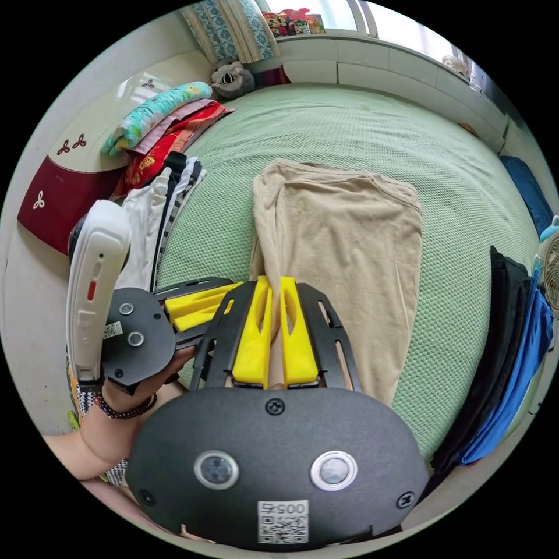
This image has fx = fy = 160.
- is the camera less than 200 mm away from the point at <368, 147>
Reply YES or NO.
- NO
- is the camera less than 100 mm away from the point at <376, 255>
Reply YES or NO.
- NO
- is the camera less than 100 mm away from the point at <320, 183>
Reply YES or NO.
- NO
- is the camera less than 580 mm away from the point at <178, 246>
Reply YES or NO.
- YES
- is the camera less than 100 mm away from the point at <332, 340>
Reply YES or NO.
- YES
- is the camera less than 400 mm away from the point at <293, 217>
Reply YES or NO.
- YES
